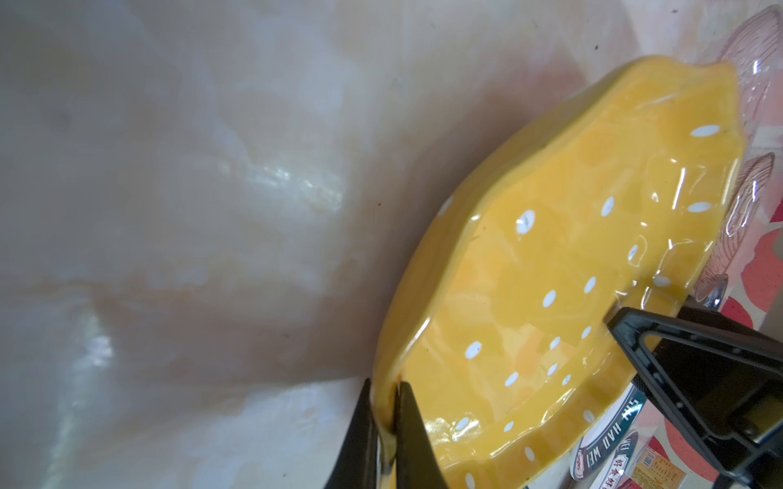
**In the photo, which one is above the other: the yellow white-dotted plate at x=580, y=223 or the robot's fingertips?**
The yellow white-dotted plate at x=580, y=223

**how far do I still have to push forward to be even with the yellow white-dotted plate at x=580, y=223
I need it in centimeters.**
Around 4.9 cm

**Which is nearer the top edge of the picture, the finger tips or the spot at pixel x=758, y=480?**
The finger tips

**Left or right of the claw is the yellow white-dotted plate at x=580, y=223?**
Right

